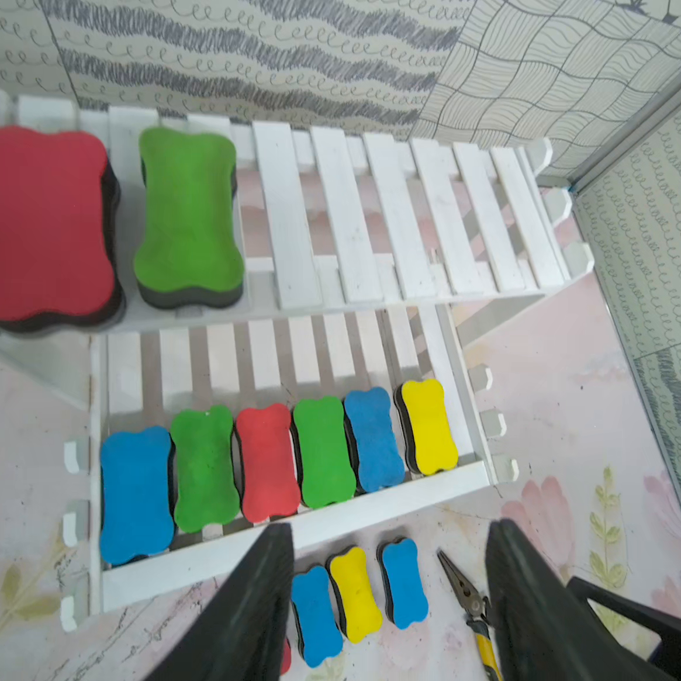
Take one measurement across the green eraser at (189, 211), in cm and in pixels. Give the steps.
Real size ≈ 7.0 cm
Edge pixels: (189, 133), (189, 305)
Size in pixels = 305 - 133 = 172 px
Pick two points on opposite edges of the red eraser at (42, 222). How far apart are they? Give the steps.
Real size ≈ 7.1 cm
Edge pixels: (39, 131), (47, 330)
Size in pixels = √((47 - 39)² + (330 - 131)²) = 199 px
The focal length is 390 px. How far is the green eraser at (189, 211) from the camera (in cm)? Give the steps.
Depth = focal length × real size / size in pixels = 390 × 7.0 / 172 = 15.9 cm
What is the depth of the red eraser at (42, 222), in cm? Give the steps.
Depth = focal length × real size / size in pixels = 390 × 7.1 / 199 = 13.9 cm
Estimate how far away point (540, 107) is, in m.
0.598
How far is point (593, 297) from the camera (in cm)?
67.4
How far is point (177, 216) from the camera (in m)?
0.152
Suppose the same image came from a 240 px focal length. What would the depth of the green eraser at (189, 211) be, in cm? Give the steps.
Depth = focal length × real size / size in pixels = 240 × 7.0 / 172 = 9.8 cm
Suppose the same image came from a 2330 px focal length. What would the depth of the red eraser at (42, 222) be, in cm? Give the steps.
Depth = focal length × real size / size in pixels = 2330 × 7.1 / 199 = 83.1 cm
